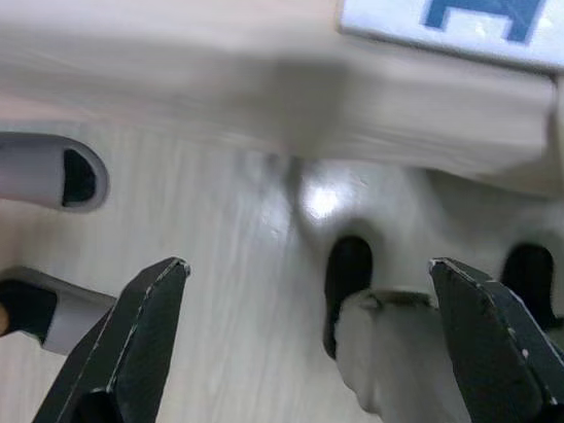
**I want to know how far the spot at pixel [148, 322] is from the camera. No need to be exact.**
About 8 cm from the camera.

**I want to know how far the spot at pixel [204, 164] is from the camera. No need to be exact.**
About 66 cm from the camera.

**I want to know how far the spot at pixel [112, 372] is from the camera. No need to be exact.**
About 7 cm from the camera.

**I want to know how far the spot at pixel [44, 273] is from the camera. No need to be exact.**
About 69 cm from the camera.

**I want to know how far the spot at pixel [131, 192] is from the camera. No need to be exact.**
About 67 cm from the camera.

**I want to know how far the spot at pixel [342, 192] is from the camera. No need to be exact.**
About 64 cm from the camera.

